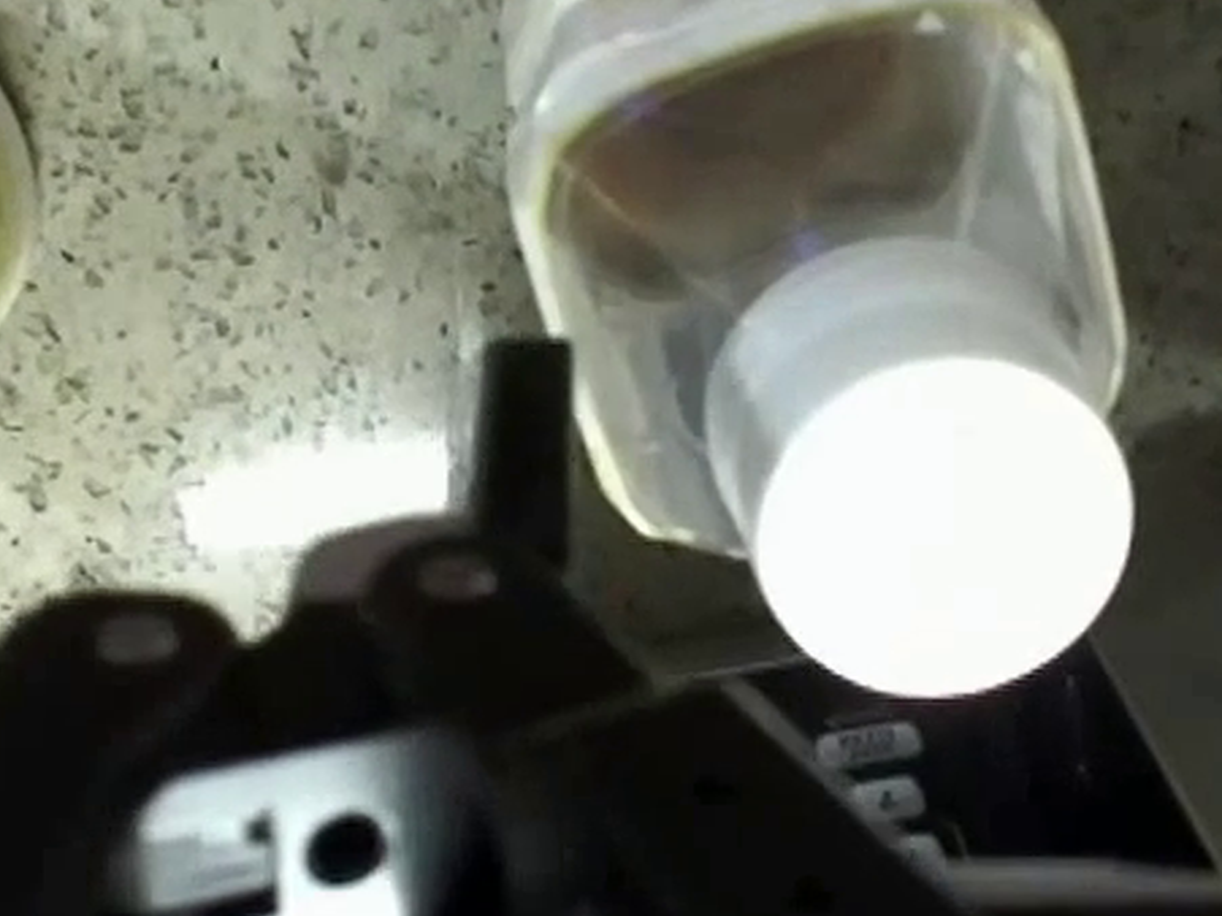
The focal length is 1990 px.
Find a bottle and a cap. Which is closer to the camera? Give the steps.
Bottle: at (806, 191), depth ≈ 18.7 cm
Cap: at (914, 448), depth ≈ 16.0 cm
Comparison: 16.0 < 18.7
Closer to the camera: cap
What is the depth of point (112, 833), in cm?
9.8
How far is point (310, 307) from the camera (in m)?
0.375
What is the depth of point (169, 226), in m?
0.367
